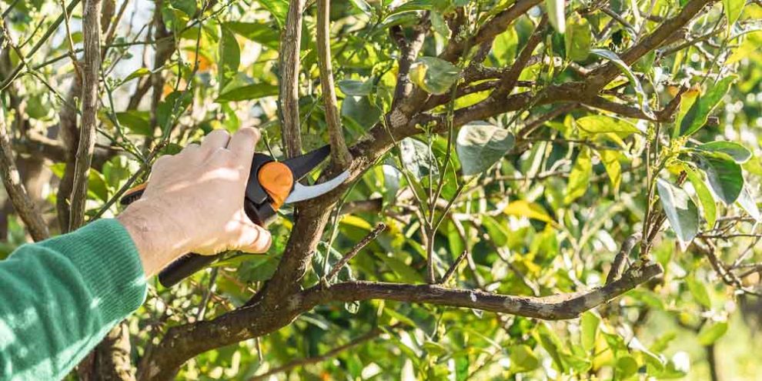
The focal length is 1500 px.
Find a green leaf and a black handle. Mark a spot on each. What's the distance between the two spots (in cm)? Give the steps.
Green leaf: at (629, 75), depth: about 132.1 cm
Black handle: at (200, 260), depth: about 137.3 cm
Gap in the image plane: about 41.9 cm
Depth gap = 137.3 - 132.1 = 5.2 cm
Distance = sqrt(gap in the image plane^2 + depth gap^2) = sqrt(41.9^2 + 5.2^2) = 42.2 cm
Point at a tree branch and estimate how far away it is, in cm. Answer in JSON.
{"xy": [488, 299], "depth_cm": 139.6}
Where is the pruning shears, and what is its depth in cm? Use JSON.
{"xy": [258, 199], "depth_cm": 137.8}
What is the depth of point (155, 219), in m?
1.251
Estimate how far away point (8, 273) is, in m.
1.171
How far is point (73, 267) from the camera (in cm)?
119.1
